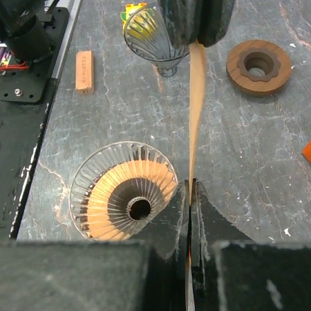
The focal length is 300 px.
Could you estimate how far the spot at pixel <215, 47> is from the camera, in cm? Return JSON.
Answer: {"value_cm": 49.5}
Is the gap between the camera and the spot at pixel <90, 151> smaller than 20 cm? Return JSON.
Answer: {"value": false}
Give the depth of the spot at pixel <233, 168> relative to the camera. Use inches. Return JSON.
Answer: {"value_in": 16.2}
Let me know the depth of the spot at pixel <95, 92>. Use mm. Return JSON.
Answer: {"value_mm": 487}
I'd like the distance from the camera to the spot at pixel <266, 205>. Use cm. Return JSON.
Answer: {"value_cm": 38.5}
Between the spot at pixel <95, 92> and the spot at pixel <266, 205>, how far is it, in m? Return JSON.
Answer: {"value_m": 0.311}
